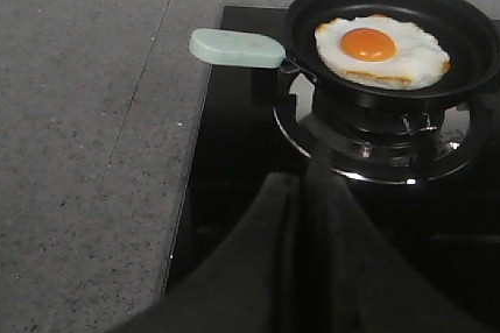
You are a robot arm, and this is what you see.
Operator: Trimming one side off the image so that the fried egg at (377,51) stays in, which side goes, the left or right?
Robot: left
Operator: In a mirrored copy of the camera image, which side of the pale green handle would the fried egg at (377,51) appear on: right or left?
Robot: left
